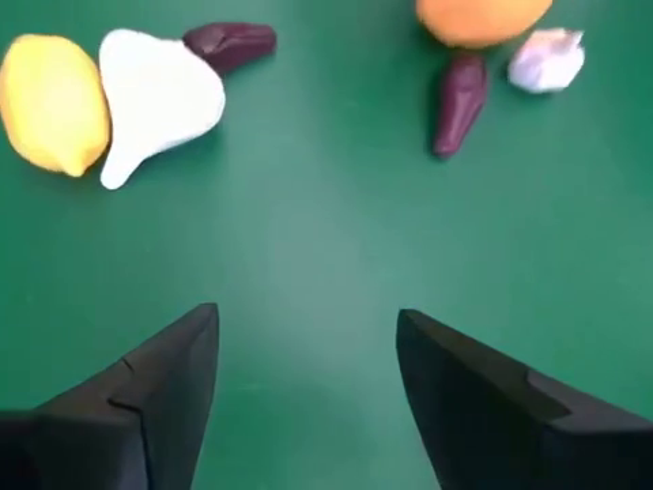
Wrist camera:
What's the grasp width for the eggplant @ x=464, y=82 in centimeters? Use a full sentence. For the eggplant @ x=464, y=82, the width is 2.1 cm.
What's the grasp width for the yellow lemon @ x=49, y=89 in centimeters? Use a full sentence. For the yellow lemon @ x=49, y=89, the width is 4.4 cm.
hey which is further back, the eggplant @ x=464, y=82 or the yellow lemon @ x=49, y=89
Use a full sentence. In this photo, of the eggplant @ x=464, y=82 and the yellow lemon @ x=49, y=89, the more distant one is the eggplant.
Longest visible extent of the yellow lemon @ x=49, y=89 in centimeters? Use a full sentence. The length of the yellow lemon @ x=49, y=89 is about 6.5 cm.
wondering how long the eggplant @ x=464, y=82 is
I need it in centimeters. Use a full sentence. Along its longest axis, the eggplant @ x=464, y=82 measures 5.3 cm.
